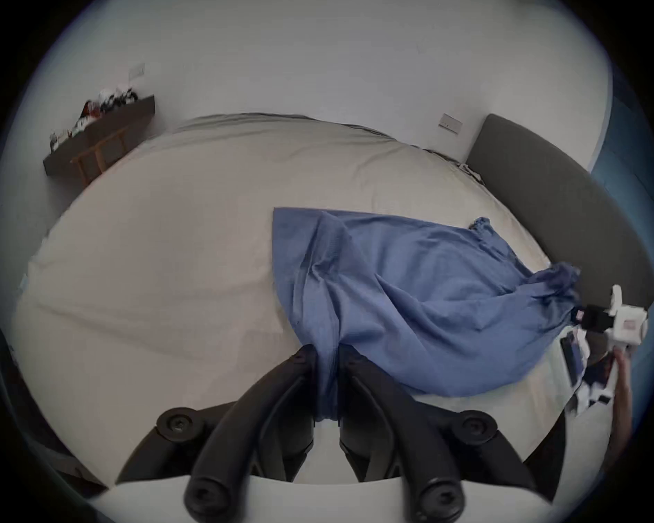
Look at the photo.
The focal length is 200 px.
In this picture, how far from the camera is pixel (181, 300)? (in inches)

Approximately 8.1 inches.

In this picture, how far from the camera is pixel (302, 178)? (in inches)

Approximately 17.4 inches.

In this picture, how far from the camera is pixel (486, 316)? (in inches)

Approximately 9.5 inches.

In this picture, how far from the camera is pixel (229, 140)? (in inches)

Approximately 22.3 inches.

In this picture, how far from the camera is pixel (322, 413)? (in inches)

Approximately 3.3 inches.

